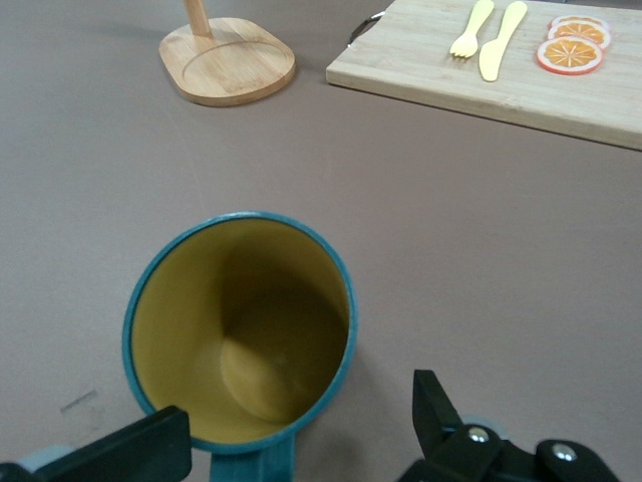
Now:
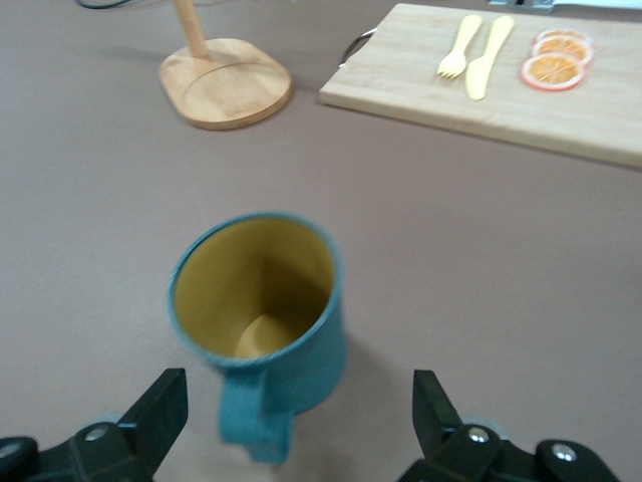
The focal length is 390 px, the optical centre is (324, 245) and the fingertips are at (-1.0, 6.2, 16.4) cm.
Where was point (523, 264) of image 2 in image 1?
[536, 251]
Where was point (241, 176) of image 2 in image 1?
[240, 152]
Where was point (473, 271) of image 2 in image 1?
[483, 258]
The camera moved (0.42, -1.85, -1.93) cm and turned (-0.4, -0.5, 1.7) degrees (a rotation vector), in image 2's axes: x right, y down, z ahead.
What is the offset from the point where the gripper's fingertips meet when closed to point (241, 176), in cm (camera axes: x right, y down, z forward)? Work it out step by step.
Same point in image 1: (240, 152)
Lens distortion: small
Corrected for the turn = (240, 152) rotated by (0.4, 0.5, -1.7) degrees = (241, 152)
Disparity in y = 152 - 176 = -24 px
Pixels from centre = 152 - 245 = -93 px
Depth = (focal length * move down - pixels from centre * move ahead) / disparity = (390 * (-1.85) - (-93) * (-1.93)) / (-24) = (-721.5 - 179.49) / (-24) = -900.99 / (-24) = 37.5 cm
Right of the camera = (x - centre x) * depth / focal length = (241 - 324) * 37.5 / 390 = -8.0 cm
Down from the camera = (y - centre y) * depth / focal length = (176 - 245) * 37.5 / 390 = -6.6 cm
Offset = (right, down, depth) - fingertips = (-8.0, -6.6, 37.5) - (-1.0, 6.2, 16.4) = (-7.0, -12.8, 21.1) cm
Between the fingers? no
